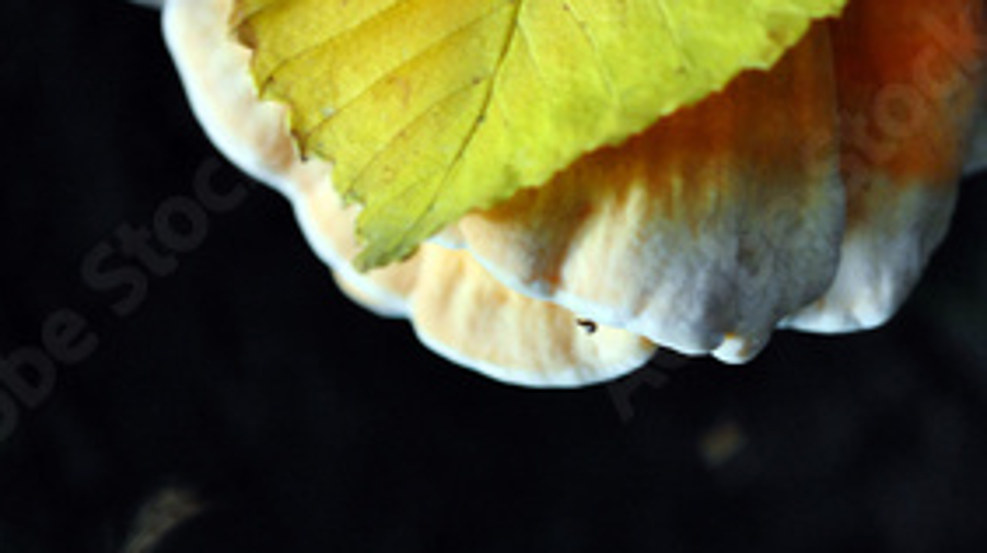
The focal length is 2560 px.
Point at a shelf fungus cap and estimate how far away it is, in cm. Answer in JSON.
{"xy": [330, 225], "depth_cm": 21.0}
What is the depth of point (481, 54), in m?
0.18
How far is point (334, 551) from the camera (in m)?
0.28
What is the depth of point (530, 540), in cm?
28.2
